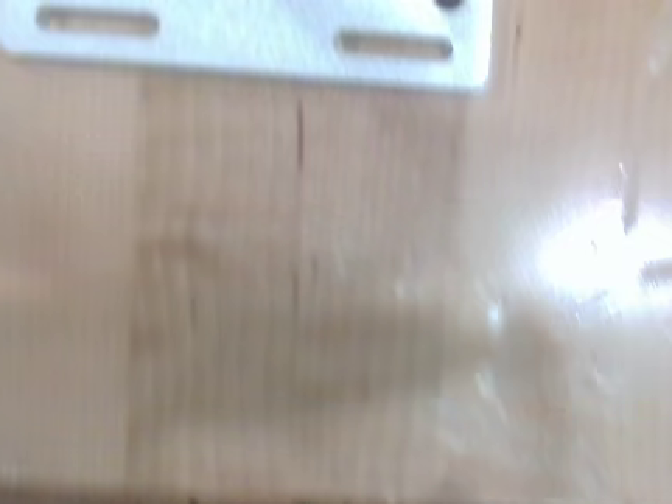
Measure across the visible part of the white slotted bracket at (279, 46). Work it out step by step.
Physical span ≈ 13.4 cm
Edge pixels: (0, 46), (490, 46)
Apparent span = 490 - 0 = 490 px
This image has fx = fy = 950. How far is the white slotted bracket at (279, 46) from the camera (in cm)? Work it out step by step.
Depth = focal length · physical span / apparent span = 950 · 13.4 / 490 = 26.0 cm
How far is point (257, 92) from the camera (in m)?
0.267
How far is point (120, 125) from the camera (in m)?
0.266
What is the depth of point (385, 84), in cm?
26.7
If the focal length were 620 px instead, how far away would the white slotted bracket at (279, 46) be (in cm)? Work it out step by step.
Depth = focal length · physical span / apparent span = 620 · 13.4 / 490 = 17.0 cm
